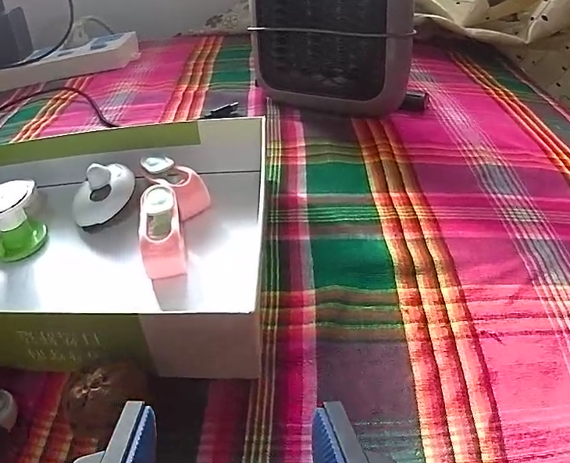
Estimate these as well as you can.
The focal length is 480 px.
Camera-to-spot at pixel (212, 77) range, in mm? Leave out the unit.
432
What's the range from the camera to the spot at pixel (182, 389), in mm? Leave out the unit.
164
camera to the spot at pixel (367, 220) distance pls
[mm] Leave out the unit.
242
